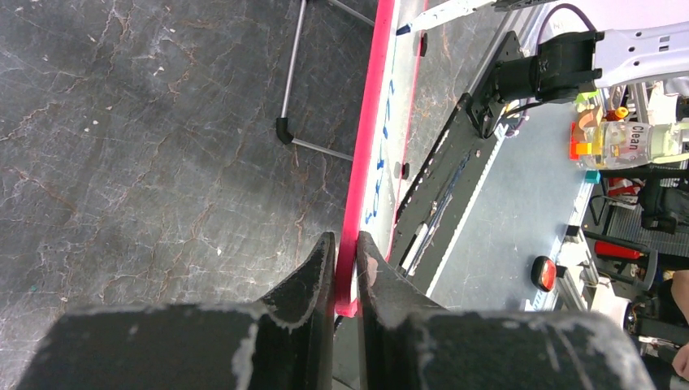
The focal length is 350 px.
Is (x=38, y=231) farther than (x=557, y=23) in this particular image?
No

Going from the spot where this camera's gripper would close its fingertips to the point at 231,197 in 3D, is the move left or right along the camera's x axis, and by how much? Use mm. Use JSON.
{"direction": "left", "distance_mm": 101}

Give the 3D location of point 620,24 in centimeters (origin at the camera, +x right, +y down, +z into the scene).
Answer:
(53.9, -34.1, 69.3)

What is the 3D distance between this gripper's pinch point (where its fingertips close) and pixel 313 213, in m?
0.21

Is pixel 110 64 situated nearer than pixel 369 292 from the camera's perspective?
No

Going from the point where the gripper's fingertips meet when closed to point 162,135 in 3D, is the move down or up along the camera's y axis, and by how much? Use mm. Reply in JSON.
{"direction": "up", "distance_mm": 65}

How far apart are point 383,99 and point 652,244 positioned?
16.145 feet

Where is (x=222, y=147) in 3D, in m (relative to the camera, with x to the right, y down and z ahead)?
(-0.108, -0.041, 0.297)

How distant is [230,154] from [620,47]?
0.47 meters

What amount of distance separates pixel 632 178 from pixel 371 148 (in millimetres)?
4891

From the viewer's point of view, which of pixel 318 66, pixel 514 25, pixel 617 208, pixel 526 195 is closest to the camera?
pixel 318 66

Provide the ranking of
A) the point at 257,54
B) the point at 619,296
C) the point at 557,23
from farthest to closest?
the point at 619,296, the point at 557,23, the point at 257,54

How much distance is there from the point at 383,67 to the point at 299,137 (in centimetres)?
21.8

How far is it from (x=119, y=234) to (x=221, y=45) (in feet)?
0.56

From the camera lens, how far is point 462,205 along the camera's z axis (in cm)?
53.9

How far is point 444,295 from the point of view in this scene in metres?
0.52

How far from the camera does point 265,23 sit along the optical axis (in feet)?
1.03

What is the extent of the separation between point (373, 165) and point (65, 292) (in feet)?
0.77

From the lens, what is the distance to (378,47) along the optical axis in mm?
136

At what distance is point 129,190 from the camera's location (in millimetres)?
255

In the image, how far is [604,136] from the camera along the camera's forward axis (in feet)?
2.73

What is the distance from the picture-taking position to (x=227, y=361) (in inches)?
1.29

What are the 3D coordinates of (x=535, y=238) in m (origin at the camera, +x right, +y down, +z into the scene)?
(0.382, 0.087, 0.722)

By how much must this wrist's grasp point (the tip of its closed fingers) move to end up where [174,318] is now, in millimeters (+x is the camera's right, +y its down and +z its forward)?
(-16, -6, -114)

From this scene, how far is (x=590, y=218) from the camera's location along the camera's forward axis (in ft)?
12.91

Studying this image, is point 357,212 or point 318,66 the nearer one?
point 357,212

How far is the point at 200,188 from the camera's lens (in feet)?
0.94
